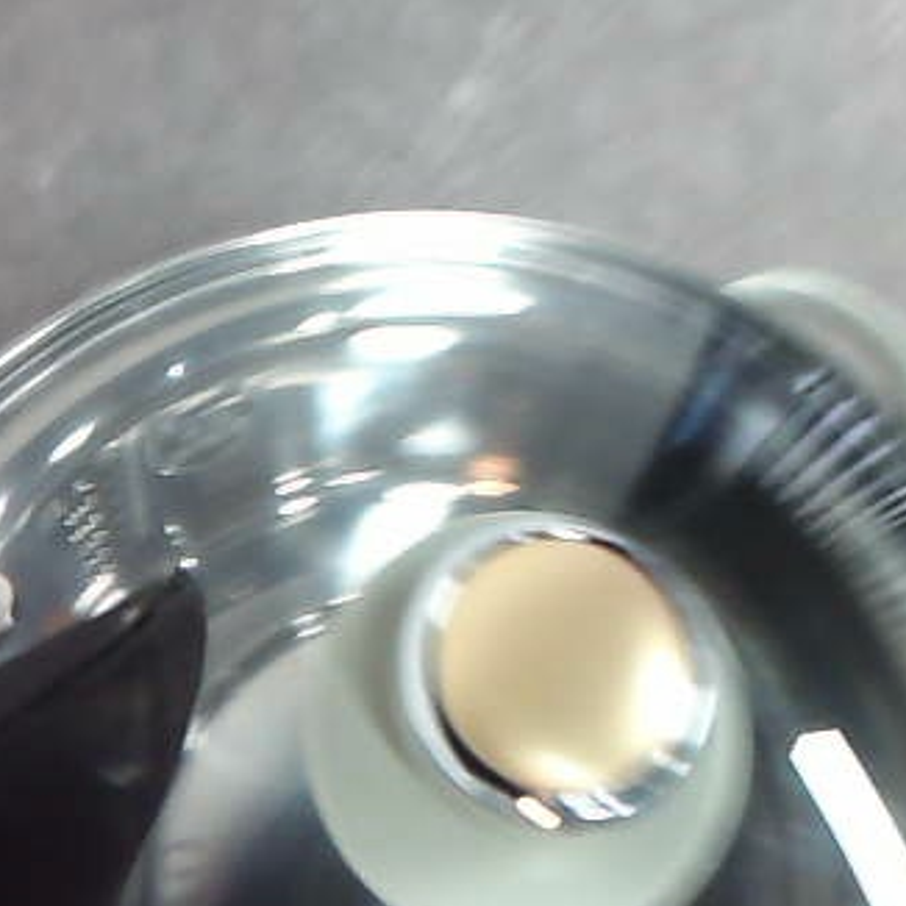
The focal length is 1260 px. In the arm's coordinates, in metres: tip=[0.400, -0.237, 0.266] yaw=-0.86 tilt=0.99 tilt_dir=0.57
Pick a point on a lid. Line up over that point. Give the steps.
Lid: at (629, 696)
Where the gripper would land: (548, 770)
Offset right in the image ~ 0.012 m
Offset up in the image ~ 0.011 m
Image right, in the arm's axes = (cos(yaw), sin(yaw)) = (cos(-0.86), sin(-0.86)) = (0.652, -0.758)
Image up, in the arm's axes = (-sin(yaw), cos(yaw)) = (0.758, 0.652)
Move = offset right * image right + offset up * image up = 0.012 * (0.652, -0.758) + 0.011 * (0.758, 0.652) = (0.016, -0.002) m
New position = tip + move = (0.400, -0.237) + (0.016, -0.002) = (0.416, -0.239) m
Distance to move = sqrt(0.016**2 + (-0.002)**2) = 0.016 m
Already lined up (within 0.02 m)? 0.016 < 0.02, so yes
